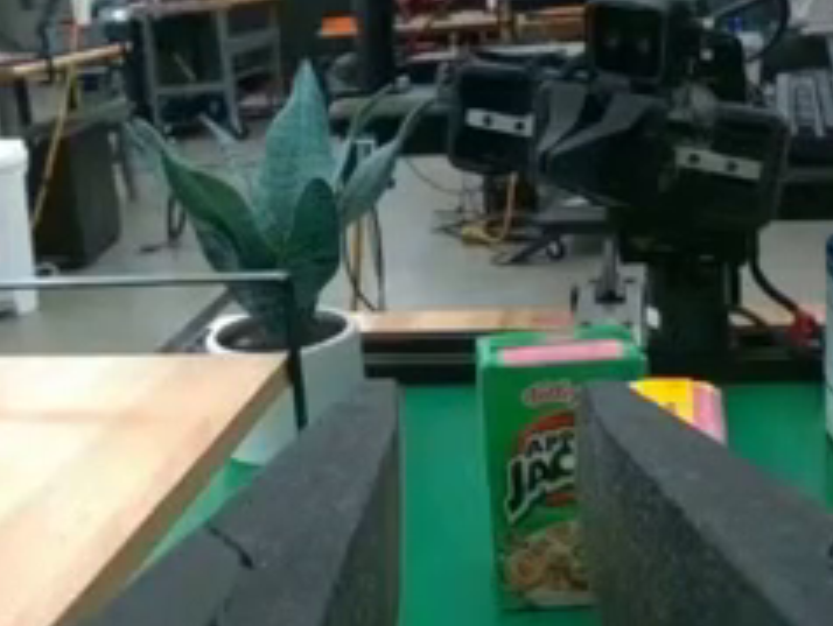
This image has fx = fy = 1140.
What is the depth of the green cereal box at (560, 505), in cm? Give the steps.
Actual span ≈ 12.5 cm
Edges: (560, 333), (560, 603)
Span in pixels = 603 − 333 = 270 px
Depth = focal length × actual span / span in pixels = 1140 × 12.5 / 270 = 52.8 cm
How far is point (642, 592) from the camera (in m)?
0.09
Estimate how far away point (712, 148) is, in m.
0.58
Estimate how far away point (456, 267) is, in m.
4.09
